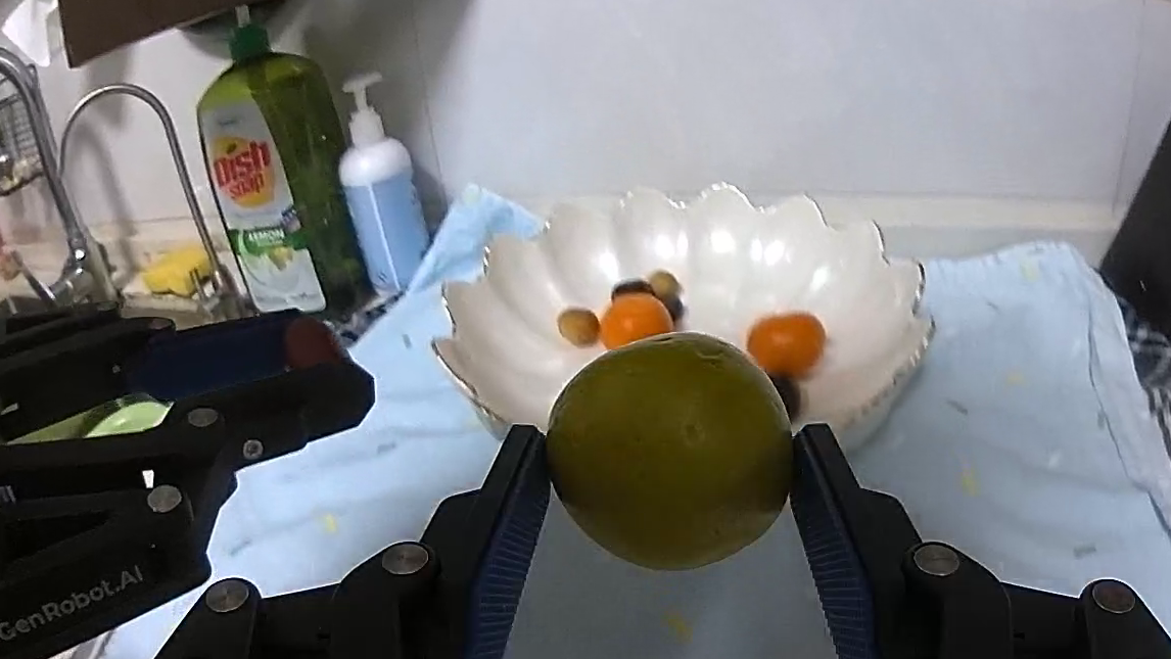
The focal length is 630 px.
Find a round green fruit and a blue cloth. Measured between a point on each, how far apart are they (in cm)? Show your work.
Round green fruit: pixel (668, 452), depth ≈ 10.2 cm
Blue cloth: pixel (1019, 434), depth ≈ 31.8 cm
Gap in the image plane ≈ 21.5 cm
Depth gap = 31.8 - 10.2 = 21.6 cm
Straight-line distance = √(gap in the image plane² + depth gap²) = √(21.5² + 21.6²) = 30.5 cm
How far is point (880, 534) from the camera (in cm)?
8.3
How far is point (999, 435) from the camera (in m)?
0.319
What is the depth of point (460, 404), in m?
0.377
